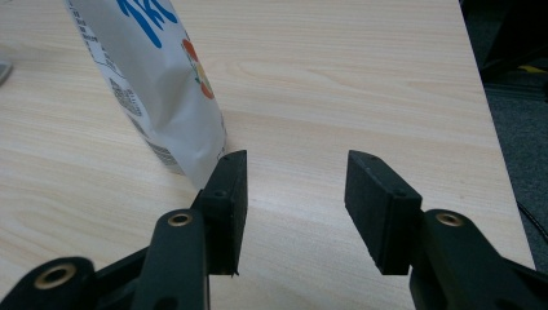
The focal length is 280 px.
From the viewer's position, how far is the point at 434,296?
0.207ft

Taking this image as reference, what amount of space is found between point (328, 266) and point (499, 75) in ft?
4.628

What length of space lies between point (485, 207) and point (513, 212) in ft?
0.045

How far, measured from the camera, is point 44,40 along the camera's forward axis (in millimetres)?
358

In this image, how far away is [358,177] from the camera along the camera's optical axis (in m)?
0.090

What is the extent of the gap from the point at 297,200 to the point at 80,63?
298 millimetres

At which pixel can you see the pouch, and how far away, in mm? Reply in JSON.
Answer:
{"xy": [155, 78], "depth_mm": 117}

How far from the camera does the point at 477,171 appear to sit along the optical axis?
17.4 centimetres

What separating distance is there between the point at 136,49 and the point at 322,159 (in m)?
0.128

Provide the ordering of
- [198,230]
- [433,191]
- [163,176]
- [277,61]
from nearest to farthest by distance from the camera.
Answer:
1. [198,230]
2. [433,191]
3. [163,176]
4. [277,61]

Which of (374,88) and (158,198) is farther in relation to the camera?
(374,88)

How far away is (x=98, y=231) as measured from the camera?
0.168 m

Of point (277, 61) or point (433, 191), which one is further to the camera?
point (277, 61)

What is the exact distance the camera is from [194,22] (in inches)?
14.04

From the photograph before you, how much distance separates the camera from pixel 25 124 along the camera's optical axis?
0.245 metres

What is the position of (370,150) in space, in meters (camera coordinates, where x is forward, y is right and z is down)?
(0.193, 0.066, -0.003)

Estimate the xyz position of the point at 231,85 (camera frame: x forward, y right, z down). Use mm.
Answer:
(257, -38, -63)

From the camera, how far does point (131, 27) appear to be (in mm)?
105
